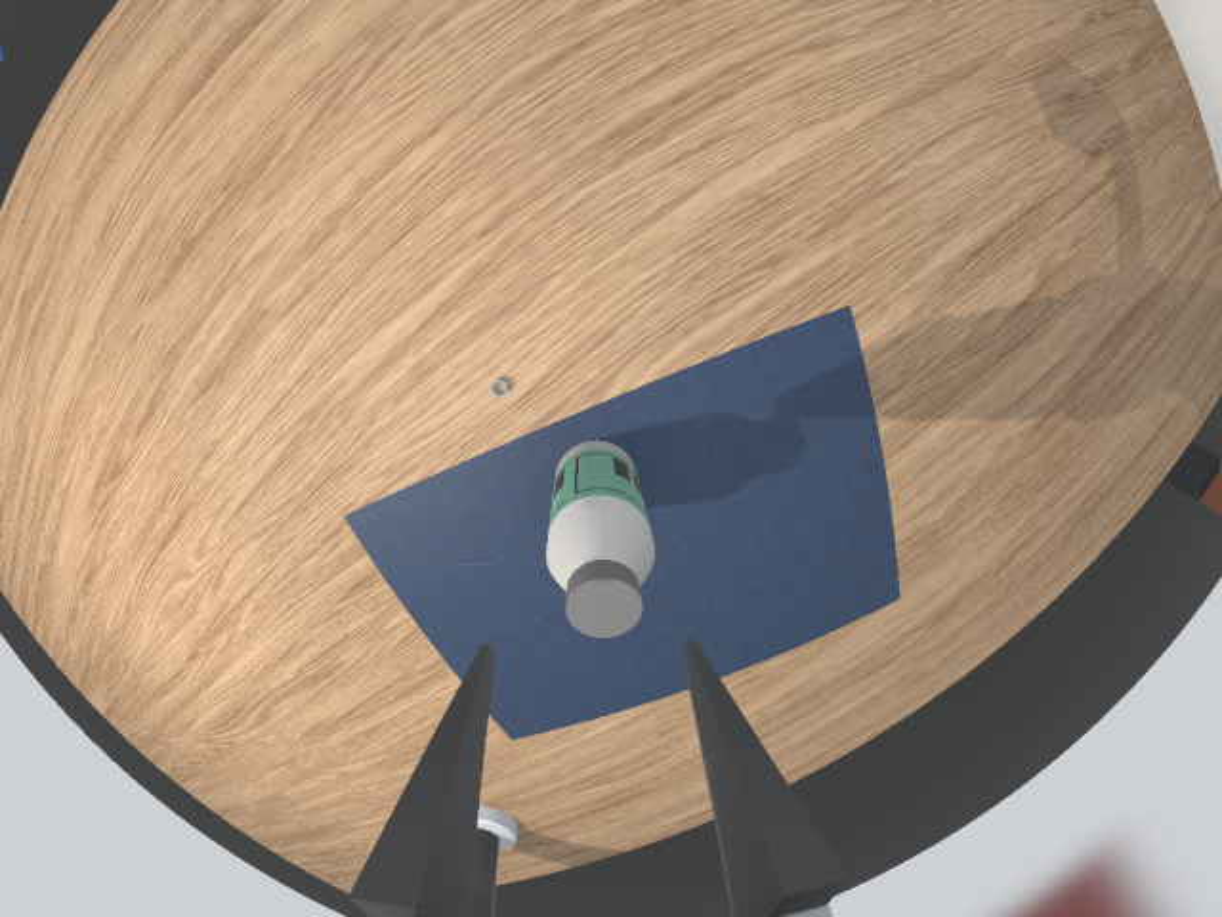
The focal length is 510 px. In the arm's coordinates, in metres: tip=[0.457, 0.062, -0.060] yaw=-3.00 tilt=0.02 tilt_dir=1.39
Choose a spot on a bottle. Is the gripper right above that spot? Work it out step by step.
Bottle: pixel (600, 539)
Where the gripper would land: (587, 585)
Offset right in the image ≈ 0.006 m
Offset up in the image ≈ 0.006 m
Image right, in the arm's axes = (cos(yaw), sin(yaw)) = (cos(-3.00), sin(-3.00)) = (-0.990, -0.141)
Image up, in the arm's axes = (-sin(yaw), cos(yaw)) = (0.141, -0.990)
Move = offset right × image right + offset up × image up = 0.006 × (-0.990, -0.141) + 0.006 × (0.141, -0.990) = (-0.005, -0.007) m
Goal = tip + move = (0.457, 0.062) + (-0.005, -0.007) = (0.452, 0.055) m
Distance to move = √((-0.005)² + (-0.007)²) = 0.009 m
Lined up (within 0.02 m)? 0.009 < 0.02, so yes
